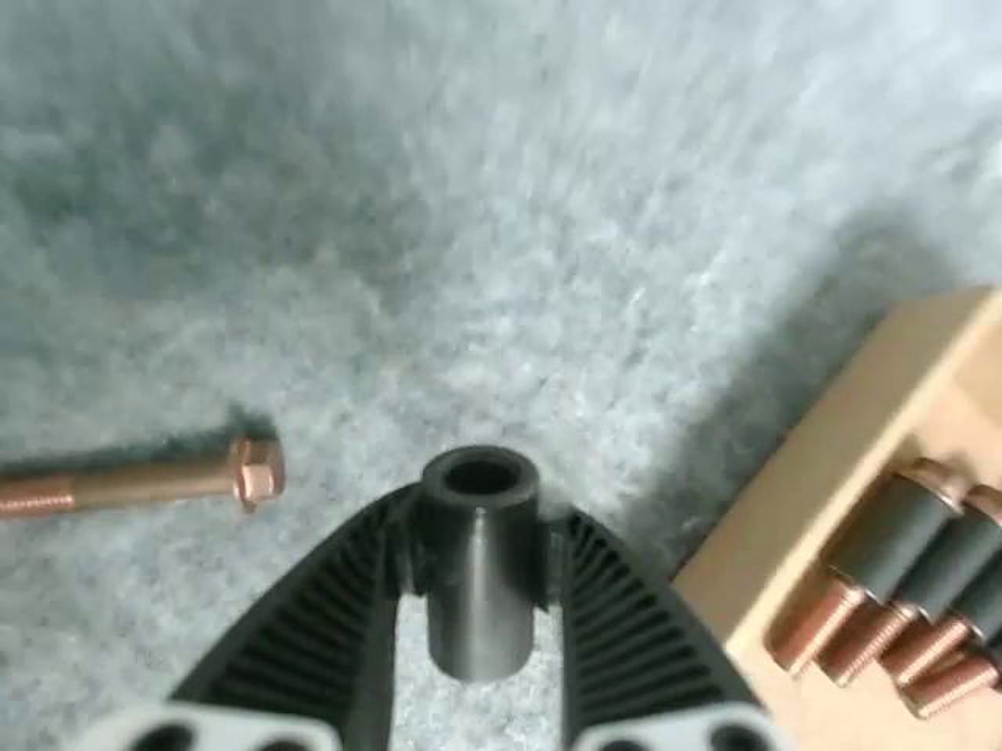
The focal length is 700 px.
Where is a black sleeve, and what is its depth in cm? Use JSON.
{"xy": [478, 587], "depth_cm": 11.7}
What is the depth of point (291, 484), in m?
0.183
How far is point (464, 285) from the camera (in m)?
0.190
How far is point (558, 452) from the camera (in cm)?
19.6
